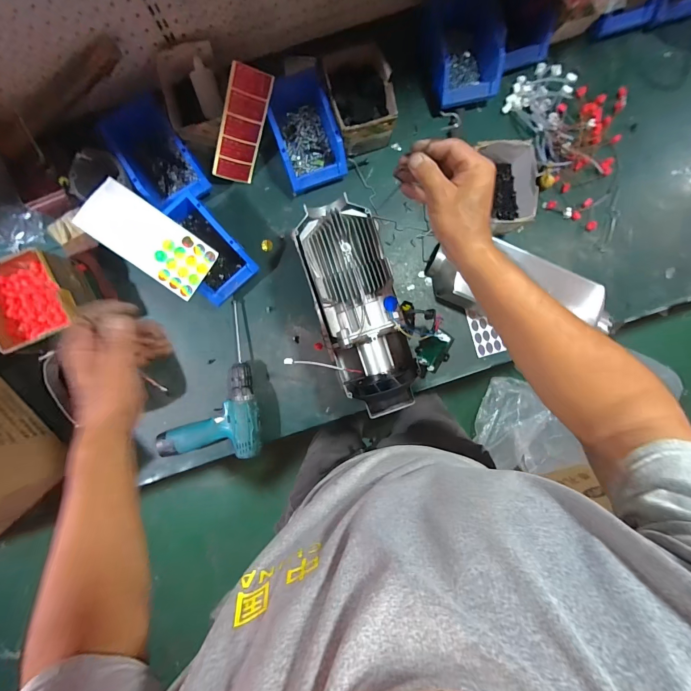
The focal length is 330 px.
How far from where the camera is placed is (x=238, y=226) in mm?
678

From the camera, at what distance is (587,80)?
701mm

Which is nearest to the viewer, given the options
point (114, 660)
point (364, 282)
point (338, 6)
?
point (114, 660)

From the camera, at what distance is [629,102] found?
71.3 cm

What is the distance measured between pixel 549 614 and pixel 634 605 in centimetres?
4.1

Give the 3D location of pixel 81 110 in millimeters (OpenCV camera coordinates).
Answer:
(-469, -417, 593)

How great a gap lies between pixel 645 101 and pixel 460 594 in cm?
103.9

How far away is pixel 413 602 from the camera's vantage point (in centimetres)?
17.9

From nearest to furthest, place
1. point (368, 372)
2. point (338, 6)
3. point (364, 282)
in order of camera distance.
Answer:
point (364, 282)
point (368, 372)
point (338, 6)

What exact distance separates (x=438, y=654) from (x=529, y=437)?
1.365 meters

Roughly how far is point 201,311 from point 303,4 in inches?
23.37

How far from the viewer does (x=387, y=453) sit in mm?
420

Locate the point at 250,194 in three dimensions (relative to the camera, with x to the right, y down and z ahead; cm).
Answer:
(-19.5, -30.9, 68.5)

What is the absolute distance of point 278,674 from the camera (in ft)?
0.591

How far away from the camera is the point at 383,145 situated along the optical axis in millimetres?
671

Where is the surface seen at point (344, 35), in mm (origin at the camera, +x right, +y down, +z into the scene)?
(-1, -625, 674)

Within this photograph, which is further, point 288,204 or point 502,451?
point 502,451

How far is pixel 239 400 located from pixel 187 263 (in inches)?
10.71

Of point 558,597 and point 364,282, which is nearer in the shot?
point 558,597

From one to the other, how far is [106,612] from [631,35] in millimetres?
1277

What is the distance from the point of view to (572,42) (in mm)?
709

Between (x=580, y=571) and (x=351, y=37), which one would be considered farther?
(x=351, y=37)

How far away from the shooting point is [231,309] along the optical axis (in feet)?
2.220
